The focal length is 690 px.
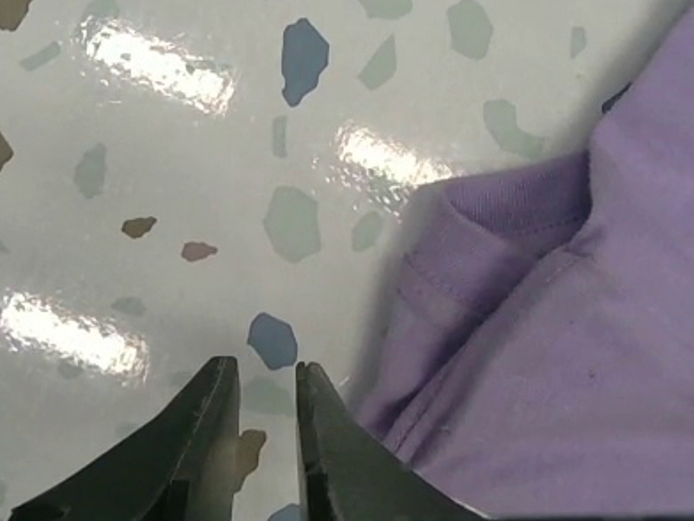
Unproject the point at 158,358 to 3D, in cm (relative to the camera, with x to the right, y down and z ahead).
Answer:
(-5.0, 2.6, 17.9)

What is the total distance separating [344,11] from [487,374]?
0.10 meters

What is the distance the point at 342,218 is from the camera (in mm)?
182

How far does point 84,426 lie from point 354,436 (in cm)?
10.7

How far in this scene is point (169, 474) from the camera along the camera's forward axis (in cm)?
8.4

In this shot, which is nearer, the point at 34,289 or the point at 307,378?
the point at 307,378

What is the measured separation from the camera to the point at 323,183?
0.18 metres

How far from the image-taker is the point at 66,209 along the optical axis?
173mm

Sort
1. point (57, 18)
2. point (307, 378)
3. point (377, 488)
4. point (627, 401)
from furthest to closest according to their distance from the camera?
point (627, 401), point (57, 18), point (307, 378), point (377, 488)

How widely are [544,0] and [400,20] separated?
39mm

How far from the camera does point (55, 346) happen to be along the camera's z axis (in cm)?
17.5

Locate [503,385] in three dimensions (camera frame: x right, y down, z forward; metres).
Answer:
(0.040, 0.032, 0.179)

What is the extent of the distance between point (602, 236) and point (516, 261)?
0.93 inches

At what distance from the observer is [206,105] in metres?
0.17

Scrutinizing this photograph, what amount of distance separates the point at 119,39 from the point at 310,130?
0.05 metres

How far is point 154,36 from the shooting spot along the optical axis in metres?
0.17

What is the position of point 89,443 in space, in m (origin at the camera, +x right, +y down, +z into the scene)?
(-0.068, 0.048, 0.178)

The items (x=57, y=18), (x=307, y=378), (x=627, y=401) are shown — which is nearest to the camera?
(x=307, y=378)

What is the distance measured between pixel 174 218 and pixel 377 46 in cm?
6.9

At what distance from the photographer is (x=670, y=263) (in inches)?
7.45

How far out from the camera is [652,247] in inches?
7.38

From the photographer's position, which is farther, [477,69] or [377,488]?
[477,69]
